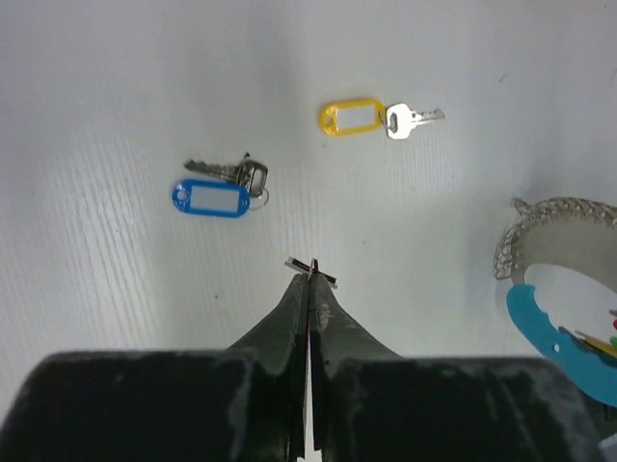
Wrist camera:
**Question:** If this photo were rotated 180 degrees, would the blue tag at (194, 196) end up right of centre?
**Answer:** Yes

**Question:** Supposing the image were spun a quarter turn twice, would the blue tag at (194, 196) lie to the left or right of the yellow-tagged key at (345, 117)?
**Answer:** Right

